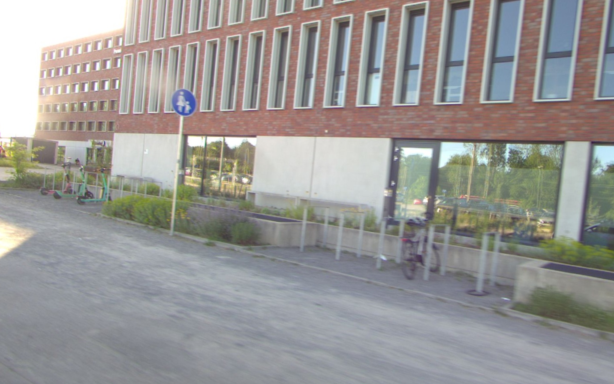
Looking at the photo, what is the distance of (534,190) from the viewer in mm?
10361

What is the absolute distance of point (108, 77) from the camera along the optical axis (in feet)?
220

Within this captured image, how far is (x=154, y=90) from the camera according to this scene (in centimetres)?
2157

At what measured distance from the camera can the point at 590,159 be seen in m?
9.48

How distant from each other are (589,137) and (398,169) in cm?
514

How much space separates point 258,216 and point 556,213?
7.43m

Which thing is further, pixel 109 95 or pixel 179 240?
pixel 109 95

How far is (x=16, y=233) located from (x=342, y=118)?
30.4 ft

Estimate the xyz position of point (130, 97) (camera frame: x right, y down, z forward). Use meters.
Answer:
(-8.87, -4.57, 22.67)

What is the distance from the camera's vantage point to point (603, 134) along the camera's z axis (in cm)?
929

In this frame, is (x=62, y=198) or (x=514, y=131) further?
(x=62, y=198)

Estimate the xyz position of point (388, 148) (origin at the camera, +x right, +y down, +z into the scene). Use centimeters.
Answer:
(253, -129, 1294)

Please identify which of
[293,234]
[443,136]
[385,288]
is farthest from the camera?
[443,136]

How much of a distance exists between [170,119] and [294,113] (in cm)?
770

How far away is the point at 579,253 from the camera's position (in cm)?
717

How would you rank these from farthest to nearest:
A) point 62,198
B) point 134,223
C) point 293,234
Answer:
point 62,198 → point 134,223 → point 293,234

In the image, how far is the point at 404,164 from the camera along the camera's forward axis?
1275 centimetres

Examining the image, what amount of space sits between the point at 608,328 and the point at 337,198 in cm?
959

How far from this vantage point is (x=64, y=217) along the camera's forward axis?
35.9 ft

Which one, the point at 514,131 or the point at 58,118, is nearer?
the point at 514,131

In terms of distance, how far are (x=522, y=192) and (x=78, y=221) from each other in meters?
11.0

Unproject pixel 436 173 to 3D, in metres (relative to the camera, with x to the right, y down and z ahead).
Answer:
(3.78, -0.53, 12.09)

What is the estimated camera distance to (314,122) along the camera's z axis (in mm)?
14877
